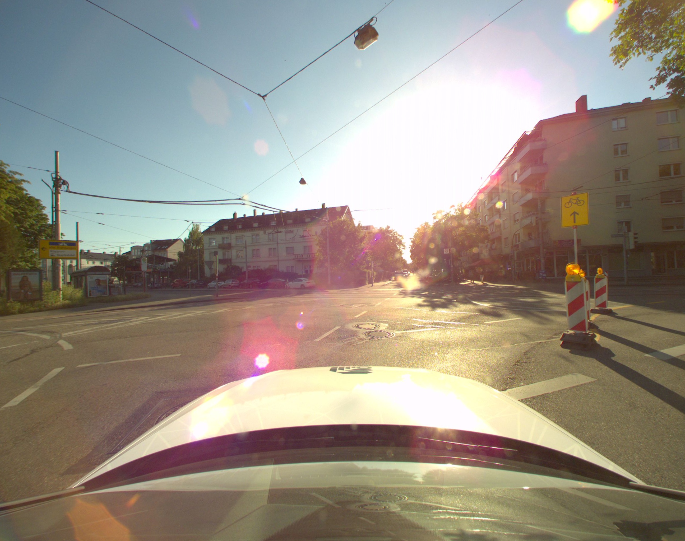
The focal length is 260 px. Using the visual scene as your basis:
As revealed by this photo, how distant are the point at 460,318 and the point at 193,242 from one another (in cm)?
7121

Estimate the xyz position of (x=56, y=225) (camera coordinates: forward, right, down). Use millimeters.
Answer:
(31596, -35822, -5341)

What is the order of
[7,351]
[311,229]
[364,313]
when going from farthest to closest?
1. [311,229]
2. [364,313]
3. [7,351]

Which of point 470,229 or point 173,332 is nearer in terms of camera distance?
point 173,332

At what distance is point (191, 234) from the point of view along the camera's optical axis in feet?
214

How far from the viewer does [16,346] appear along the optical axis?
19.0ft

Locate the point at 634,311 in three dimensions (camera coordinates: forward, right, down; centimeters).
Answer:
(827, 927, 136)

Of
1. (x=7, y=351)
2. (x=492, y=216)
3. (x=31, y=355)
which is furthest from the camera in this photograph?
(x=492, y=216)

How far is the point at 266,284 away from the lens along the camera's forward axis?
123ft

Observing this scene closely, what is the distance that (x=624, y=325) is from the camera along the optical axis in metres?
6.41

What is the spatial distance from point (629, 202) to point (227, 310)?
39.3 metres

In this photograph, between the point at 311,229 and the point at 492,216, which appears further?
the point at 311,229

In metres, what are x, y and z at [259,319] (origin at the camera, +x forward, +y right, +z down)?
(8.52, -2.93, 1.65)

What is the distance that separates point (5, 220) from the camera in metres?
17.1

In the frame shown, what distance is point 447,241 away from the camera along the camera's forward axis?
33392mm

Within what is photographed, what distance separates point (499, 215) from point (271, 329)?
140 feet

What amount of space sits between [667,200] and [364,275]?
32.4 metres

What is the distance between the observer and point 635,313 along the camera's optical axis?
795 centimetres

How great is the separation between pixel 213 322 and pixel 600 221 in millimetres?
37352

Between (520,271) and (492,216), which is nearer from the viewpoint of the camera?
(520,271)

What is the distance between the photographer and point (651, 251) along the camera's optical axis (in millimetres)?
28260

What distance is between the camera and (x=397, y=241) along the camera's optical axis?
6926cm

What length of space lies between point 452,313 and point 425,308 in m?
1.57
